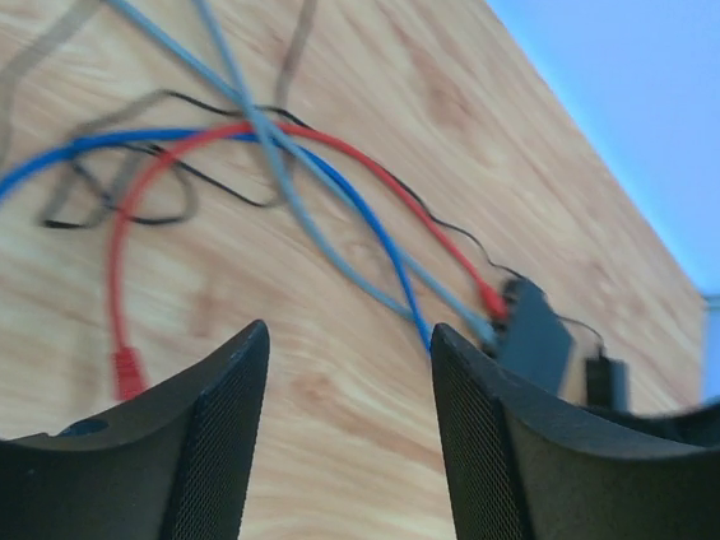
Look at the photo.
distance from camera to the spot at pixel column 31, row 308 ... 22.2 centimetres
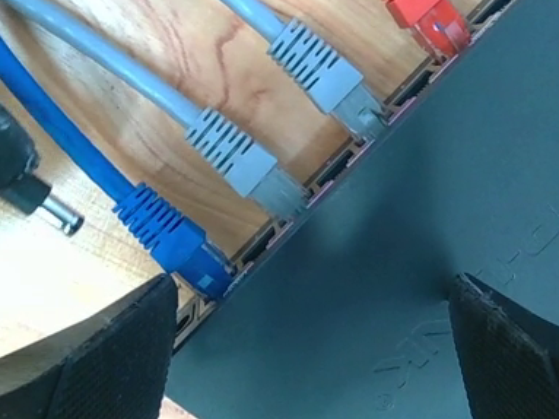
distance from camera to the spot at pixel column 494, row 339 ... 11.1 centimetres
